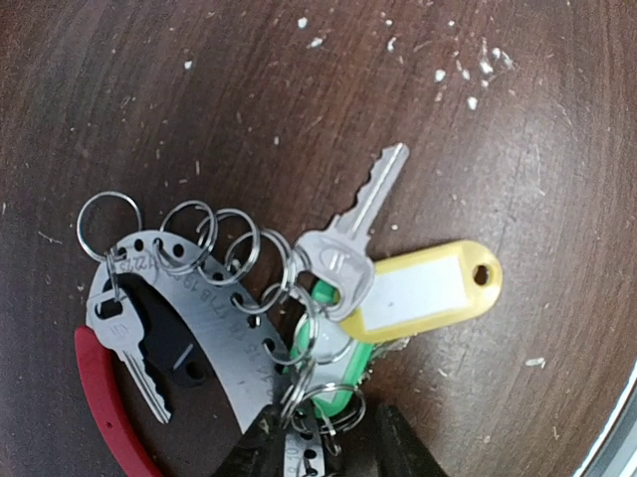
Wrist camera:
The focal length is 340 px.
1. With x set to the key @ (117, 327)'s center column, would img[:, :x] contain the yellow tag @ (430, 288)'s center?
no
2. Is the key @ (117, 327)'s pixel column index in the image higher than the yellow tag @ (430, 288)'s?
no
